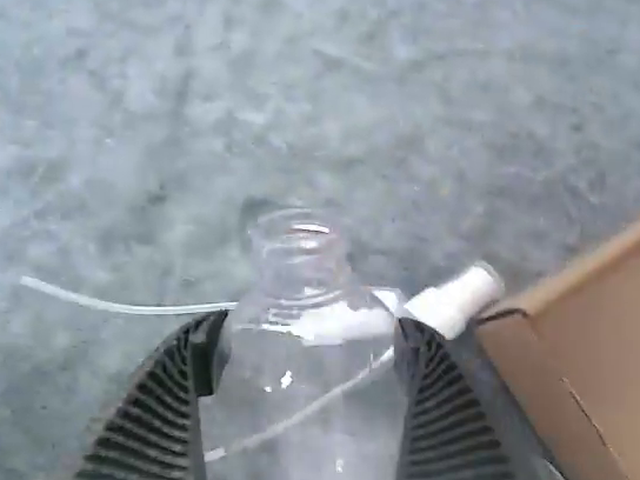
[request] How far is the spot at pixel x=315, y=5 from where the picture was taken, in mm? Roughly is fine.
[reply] 318
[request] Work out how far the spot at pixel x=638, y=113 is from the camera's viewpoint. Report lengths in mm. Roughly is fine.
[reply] 308
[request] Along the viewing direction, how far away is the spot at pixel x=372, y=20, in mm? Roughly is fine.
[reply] 318
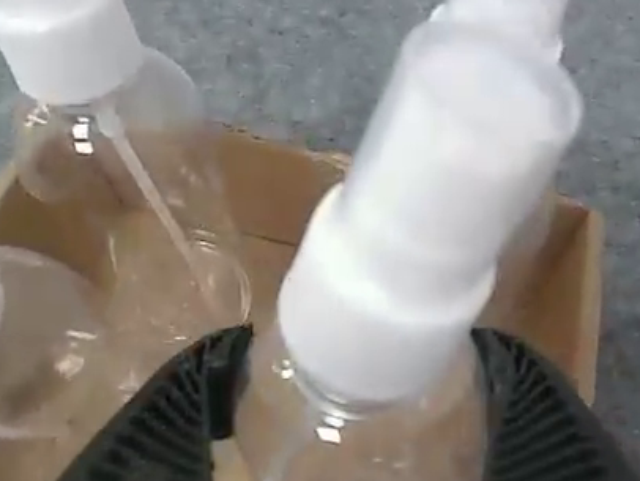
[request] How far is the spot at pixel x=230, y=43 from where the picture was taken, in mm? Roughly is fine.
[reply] 331
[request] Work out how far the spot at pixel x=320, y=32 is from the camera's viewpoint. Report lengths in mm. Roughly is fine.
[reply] 334
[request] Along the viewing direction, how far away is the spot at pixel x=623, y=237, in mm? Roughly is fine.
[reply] 269
